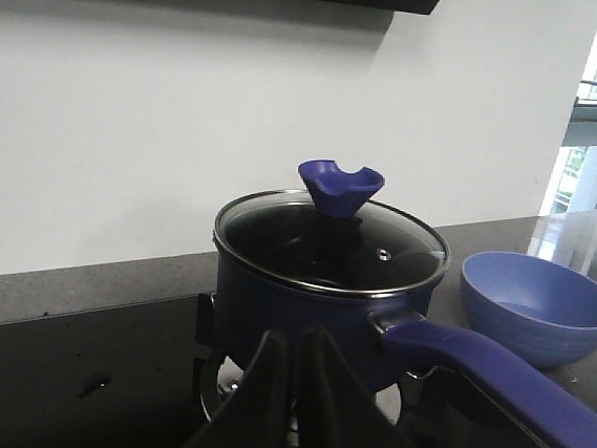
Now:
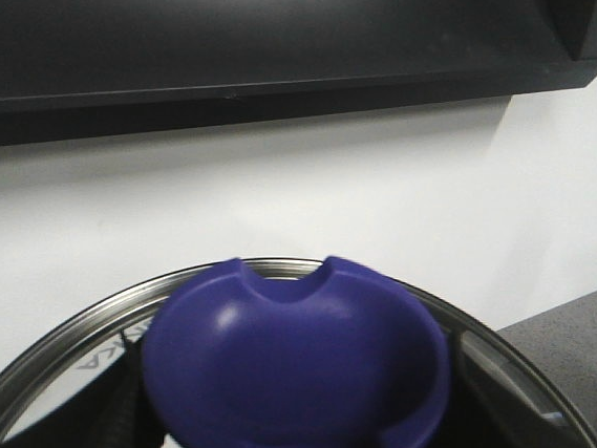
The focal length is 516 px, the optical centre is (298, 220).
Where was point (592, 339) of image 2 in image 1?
[459, 244]
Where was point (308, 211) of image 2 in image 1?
[216, 80]
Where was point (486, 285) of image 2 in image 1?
hidden
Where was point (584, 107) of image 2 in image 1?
[454, 47]
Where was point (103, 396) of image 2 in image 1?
on the gripper
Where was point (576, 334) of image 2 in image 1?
[448, 241]
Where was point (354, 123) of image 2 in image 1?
[253, 17]
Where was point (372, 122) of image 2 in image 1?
[269, 20]
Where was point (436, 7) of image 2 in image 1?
out of view
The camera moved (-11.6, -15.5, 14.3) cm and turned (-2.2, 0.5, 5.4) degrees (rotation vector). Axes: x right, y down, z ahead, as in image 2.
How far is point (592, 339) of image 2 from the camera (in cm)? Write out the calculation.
Match in image 1: (459, 244)
Lens distortion: small
Without the rotation = (459, 244) rotated by (2.2, -0.5, -5.4) degrees = (455, 209)
Shift in x = 455 - 592 = -137 px
Pixels from centre = 455 - 298 = 157 px
Depth = (focal length * move right - pixels from centre * move ahead) / shift = (516 * (-11.6) - 157 * 14.3) / (-137) = (-5985.6 - 2245.1) / (-137) = -8230.7 / (-137) = 60.1 cm
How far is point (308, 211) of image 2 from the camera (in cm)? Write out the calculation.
Match in image 1: (216, 80)
Lens distortion: small
Without the rotation = (216, 80) rotated by (2.2, -0.5, -5.4) degrees = (197, 67)
Shift in y = 67 - 211 = -144 px
Pixels from centre = 67 - 220 = -153 px
Depth = (focal length * move down - pixels from centre * move ahead) / shift = (516 * (-15.5) - (-153) * 14.3) / (-144) = (-7998 - (-2187.9)) / (-144) = -5810.1 / (-144) = 40.3 cm
